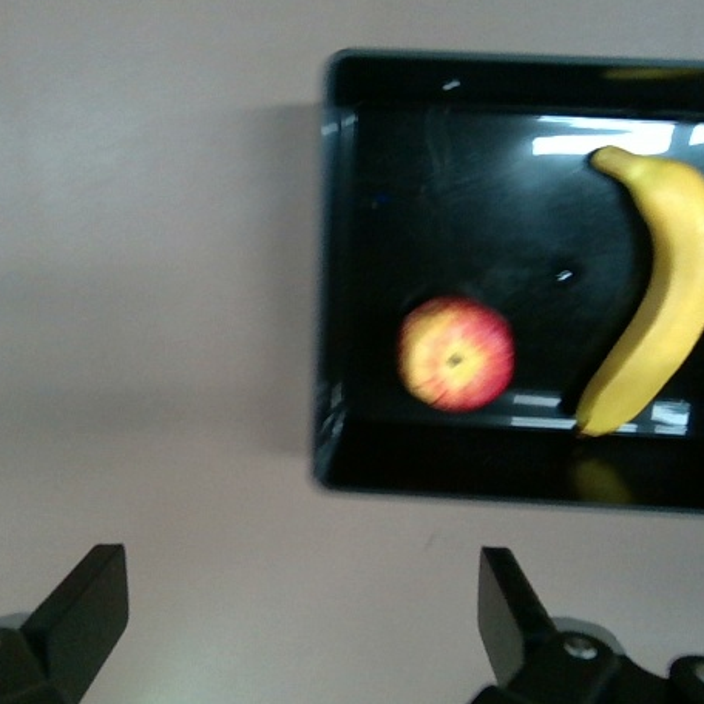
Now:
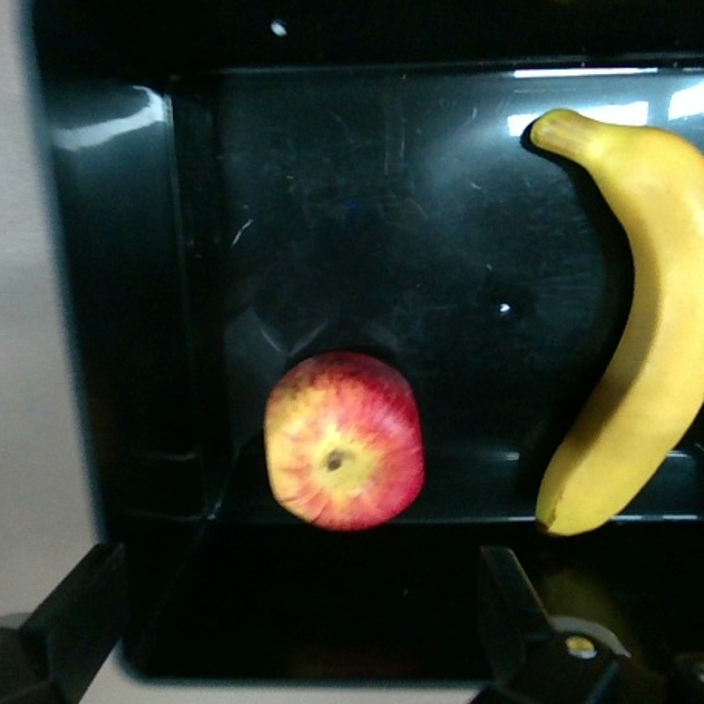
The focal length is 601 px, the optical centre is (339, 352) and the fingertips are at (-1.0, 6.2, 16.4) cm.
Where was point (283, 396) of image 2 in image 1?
[419, 319]
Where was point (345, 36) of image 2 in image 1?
[484, 89]
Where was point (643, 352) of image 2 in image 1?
[656, 309]
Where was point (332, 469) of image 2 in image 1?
[453, 365]
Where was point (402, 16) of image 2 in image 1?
[525, 82]
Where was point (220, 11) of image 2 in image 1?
[421, 74]
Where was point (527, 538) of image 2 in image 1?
[566, 438]
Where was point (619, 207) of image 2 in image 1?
[646, 212]
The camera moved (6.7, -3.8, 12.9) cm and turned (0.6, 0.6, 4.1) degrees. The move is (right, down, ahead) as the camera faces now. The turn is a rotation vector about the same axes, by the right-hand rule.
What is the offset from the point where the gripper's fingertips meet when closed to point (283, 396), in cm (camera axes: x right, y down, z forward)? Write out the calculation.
Same point in image 1: (419, 319)
Lens distortion: small
Without the rotation = (419, 319) rotated by (-0.6, -0.6, -4.1) degrees = (410, 320)
Shift in x = 410 - 283 = 127 px
Pixels from centre = 410 - 339 = 71 px
Depth = (focal length * move right - pixels from centre * move ahead) / shift = (601 * 6.7 - 71 * 12.9) / 127 = (4026.7 - 915.9) / 127 = 3110.8 / 127 = 24.5 cm
Right of the camera = (x - centre x) * depth / focal length = (283 - 339) * 24.5 / 601 = -2.3 cm
Down from the camera = (y - centre y) * depth / focal length = (396 - 352) * 24.5 / 601 = 1.8 cm
Offset = (right, down, depth) - fingertips = (-2.3, 1.8, 24.5) - (-1.0, 6.2, 16.4) = (-1.3, -4.4, 8.1) cm
Would closing now pinch that exact spot? no
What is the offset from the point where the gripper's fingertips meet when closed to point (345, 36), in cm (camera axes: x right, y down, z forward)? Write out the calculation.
Same point in image 1: (484, 89)
Lens distortion: small
Without the rotation = (484, 89) rotated by (-0.6, -0.6, -4.1) degrees = (458, 88)
Shift in x = 458 - 345 = 113 px
Pixels from centre = 458 - 339 = 119 px
Depth = (focal length * move right - pixels from centre * move ahead) / shift = (601 * 6.7 - 119 * 12.9) / 113 = (4026.7 - 1535.1) / 113 = 2491.6 / 113 = 22.0 cm
Right of the camera = (x - centre x) * depth / focal length = (345 - 339) * 22.0 / 601 = 0.2 cm
Down from the camera = (y - centre y) * depth / focal length = (36 - 352) * 22.0 / 601 = -11.6 cm
Offset = (right, down, depth) - fingertips = (0.2, -11.6, 22.0) - (-1.0, 6.2, 16.4) = (1.2, -17.8, 5.6) cm
Would closing now pinch that exact spot? no
